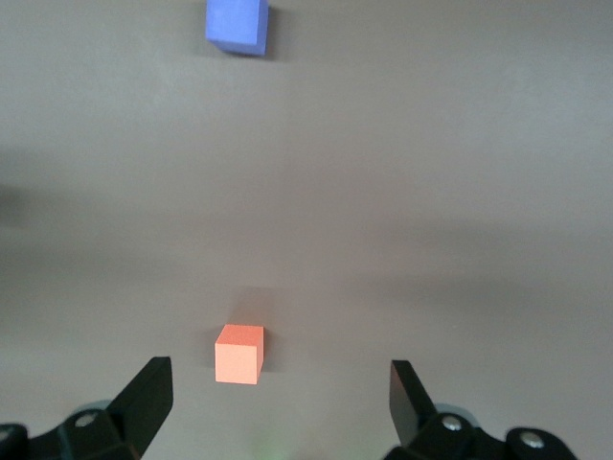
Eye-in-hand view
est. distance the orange block near (239, 353) to the purple block near (237, 25) = 422 mm
measured depth of pixel (379, 205) = 520 mm
camera proximity the purple block near (237, 25) vs the orange block near (239, 353) = the purple block
pixel (31, 233) camera distance = 550 mm
